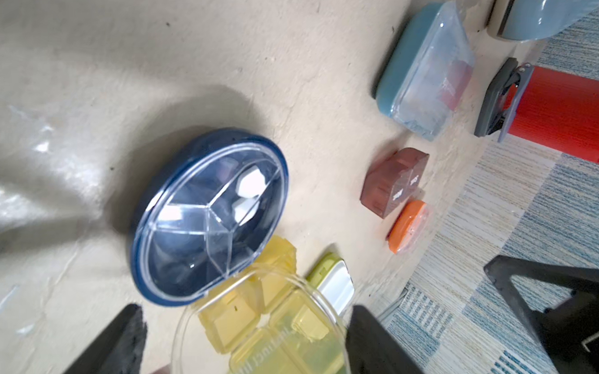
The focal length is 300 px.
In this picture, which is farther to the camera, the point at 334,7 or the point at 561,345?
the point at 561,345

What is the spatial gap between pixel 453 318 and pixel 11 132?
2.800 ft

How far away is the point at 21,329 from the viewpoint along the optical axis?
0.087m

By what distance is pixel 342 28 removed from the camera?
13.4cm

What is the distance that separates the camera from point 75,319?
0.101 metres

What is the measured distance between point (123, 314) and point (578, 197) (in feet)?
2.592

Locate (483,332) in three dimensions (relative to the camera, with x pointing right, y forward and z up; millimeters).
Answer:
(369, 737, -276)

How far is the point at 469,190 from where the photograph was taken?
2.421ft

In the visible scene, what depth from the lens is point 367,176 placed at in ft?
0.825

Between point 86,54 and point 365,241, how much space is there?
1.012ft

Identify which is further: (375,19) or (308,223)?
(308,223)

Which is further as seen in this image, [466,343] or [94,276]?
[466,343]

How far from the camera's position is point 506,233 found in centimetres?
70.7

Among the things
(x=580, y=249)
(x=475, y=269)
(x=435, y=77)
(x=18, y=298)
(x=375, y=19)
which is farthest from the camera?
(x=475, y=269)

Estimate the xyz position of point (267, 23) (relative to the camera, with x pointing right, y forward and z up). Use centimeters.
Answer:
(-1.2, 10.1, 5.5)

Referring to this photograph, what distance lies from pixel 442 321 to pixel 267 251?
73.6 centimetres

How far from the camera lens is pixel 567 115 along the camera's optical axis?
0.482 meters

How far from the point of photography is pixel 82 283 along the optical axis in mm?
96

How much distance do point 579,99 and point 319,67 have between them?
0.507 metres

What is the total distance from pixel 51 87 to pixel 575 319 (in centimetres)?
32.1

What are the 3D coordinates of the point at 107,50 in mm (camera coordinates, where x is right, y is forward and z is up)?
(-49, 67, 33)

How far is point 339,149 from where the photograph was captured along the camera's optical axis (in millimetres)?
190

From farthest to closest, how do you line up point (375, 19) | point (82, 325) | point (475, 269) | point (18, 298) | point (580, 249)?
1. point (475, 269)
2. point (580, 249)
3. point (375, 19)
4. point (82, 325)
5. point (18, 298)
